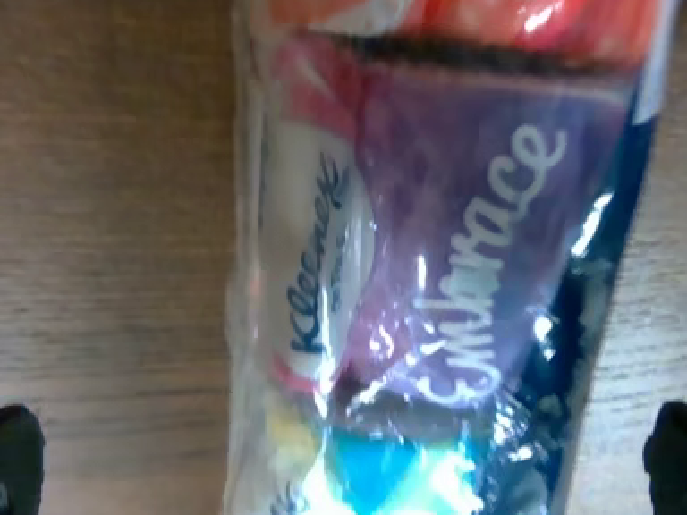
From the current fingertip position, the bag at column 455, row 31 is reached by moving 12 millimeters right, 63 millimeters up and 3 millimeters forward.
